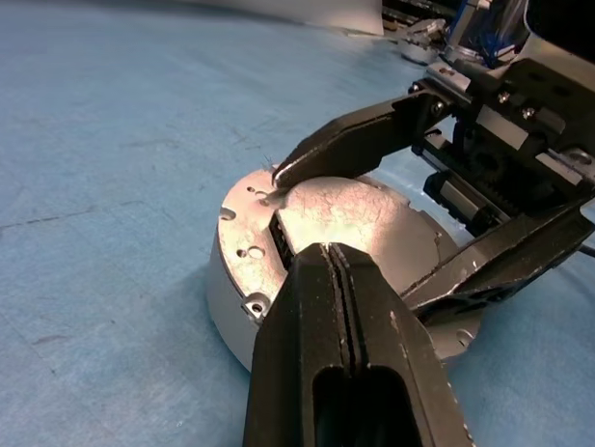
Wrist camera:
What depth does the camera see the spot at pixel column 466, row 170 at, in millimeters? ~148 millimeters
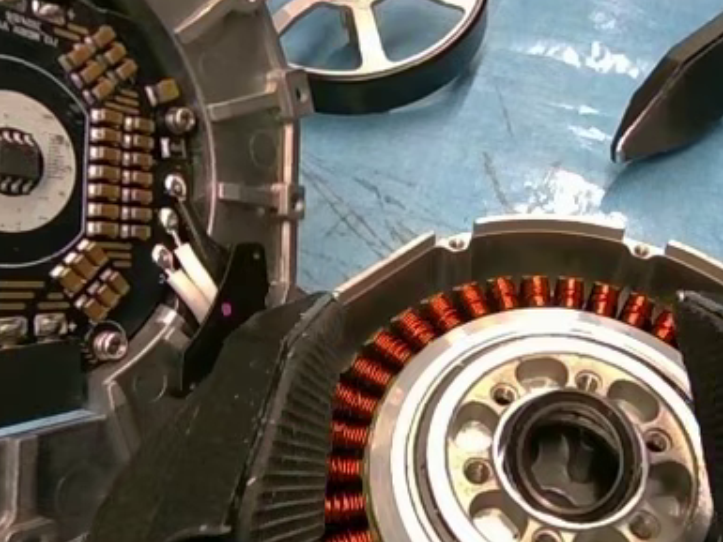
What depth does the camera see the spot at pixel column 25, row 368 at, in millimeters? ~87 millimeters
